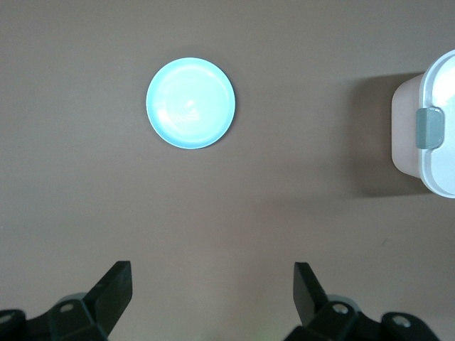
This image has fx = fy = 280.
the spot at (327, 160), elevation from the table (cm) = 0.0
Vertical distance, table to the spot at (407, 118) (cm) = 8.8
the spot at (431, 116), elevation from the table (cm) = 15.9
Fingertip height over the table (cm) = 44.6
